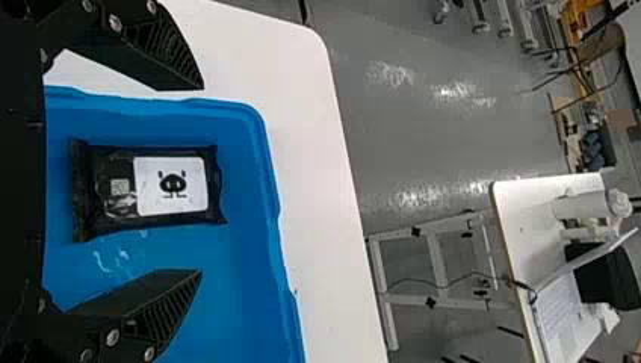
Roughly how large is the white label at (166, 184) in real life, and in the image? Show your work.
Actual size: about 6.6 cm
Edges: (137, 187), (206, 181)
Apparent size = sqrt((206 - 137)^2 + (187 - 181)^2) = 69 px
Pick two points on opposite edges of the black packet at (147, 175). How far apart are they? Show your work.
Actual size: about 7.9 cm
Edges: (147, 146), (149, 226)
Apparent size = sqrt((149 - 147)^2 + (226 - 146)^2) = 80 px
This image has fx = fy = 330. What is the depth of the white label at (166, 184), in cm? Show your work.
Depth = focal length * actual size / apparent size = 330 * 6.6 / 69 = 31.6 cm
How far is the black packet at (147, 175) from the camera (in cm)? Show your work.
Depth = focal length * actual size / apparent size = 330 * 7.9 / 80 = 32.6 cm
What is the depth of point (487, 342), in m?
2.014
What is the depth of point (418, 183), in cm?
195.4
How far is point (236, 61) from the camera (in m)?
0.443
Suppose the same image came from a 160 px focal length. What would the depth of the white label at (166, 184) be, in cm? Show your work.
Depth = focal length * actual size / apparent size = 160 * 6.6 / 69 = 15.3 cm
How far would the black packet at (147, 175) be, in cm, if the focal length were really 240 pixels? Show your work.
Depth = focal length * actual size / apparent size = 240 * 7.9 / 80 = 23.7 cm
